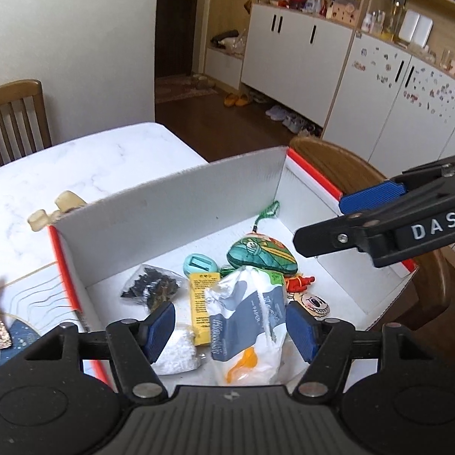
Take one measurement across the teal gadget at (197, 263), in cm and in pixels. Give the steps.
Actual span ~ 3.6 cm
Edge pixels: (182, 266), (215, 261)
Apparent span = sqrt((215 - 182)**2 + (266 - 261)**2) = 33 px
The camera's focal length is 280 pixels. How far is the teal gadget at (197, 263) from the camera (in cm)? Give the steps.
Distance = focal length * actual span / apparent span = 280 * 3.6 / 33 = 30.5 cm
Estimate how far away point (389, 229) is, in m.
0.106
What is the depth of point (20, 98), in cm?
72.4
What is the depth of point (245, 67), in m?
2.178
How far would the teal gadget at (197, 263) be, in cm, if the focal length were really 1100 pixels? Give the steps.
Distance = focal length * actual span / apparent span = 1100 * 3.6 / 33 = 120.0 cm
